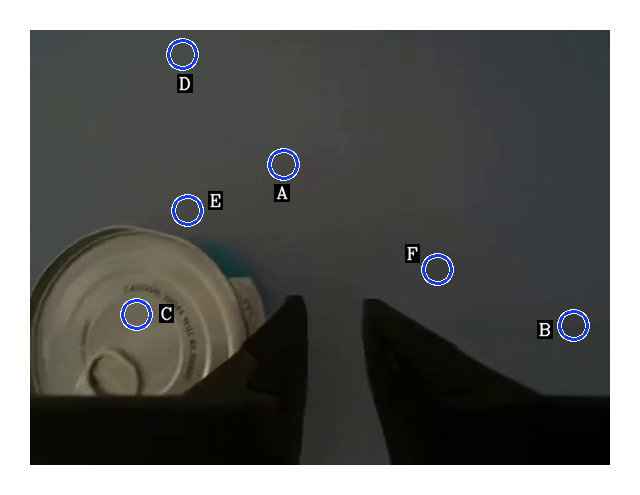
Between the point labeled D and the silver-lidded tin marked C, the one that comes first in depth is the silver-lidded tin marked C.
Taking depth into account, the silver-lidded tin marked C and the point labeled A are 8.0 cm apart.
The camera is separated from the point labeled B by 14.3 cm.
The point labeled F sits 14.9 cm from the camera.
